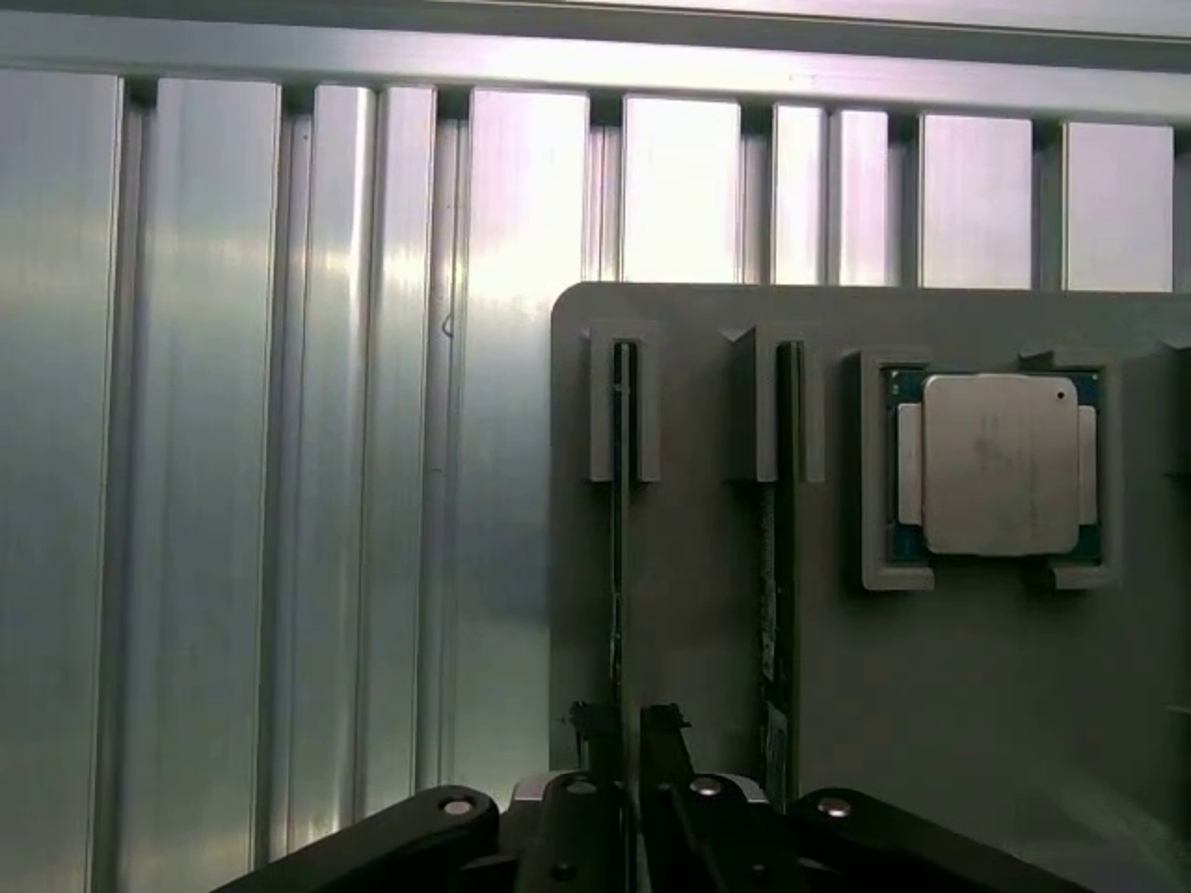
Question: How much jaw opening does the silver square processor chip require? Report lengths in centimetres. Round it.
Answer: approximately 4 cm

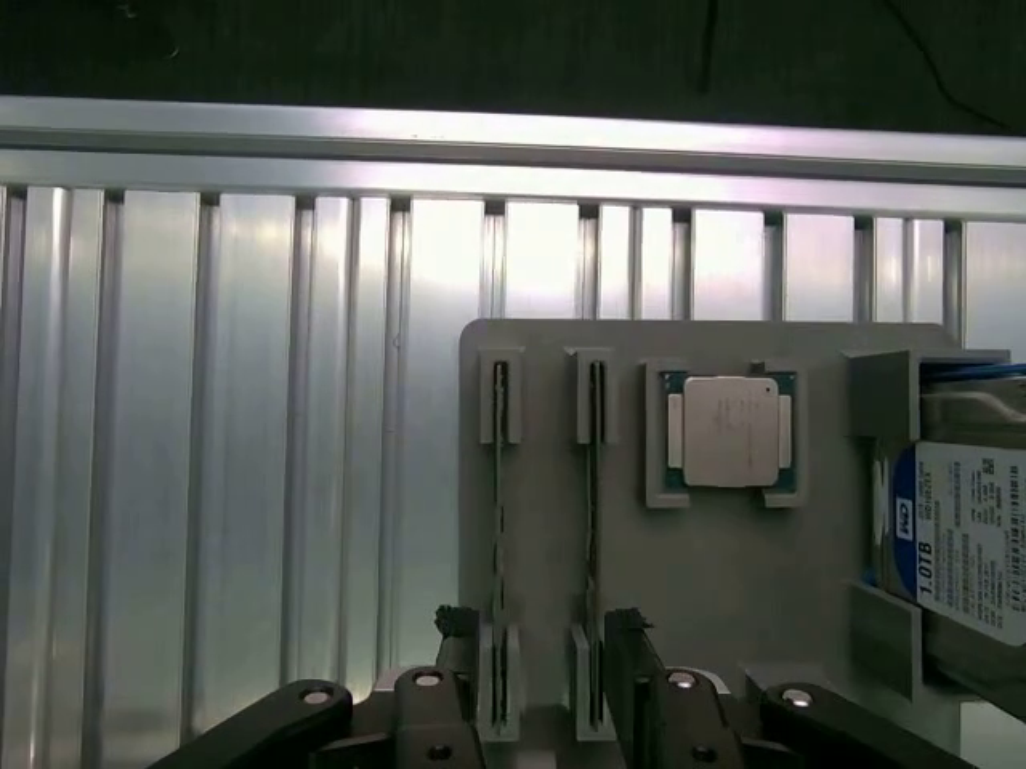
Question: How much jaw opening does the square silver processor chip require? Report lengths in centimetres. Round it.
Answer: approximately 4 cm

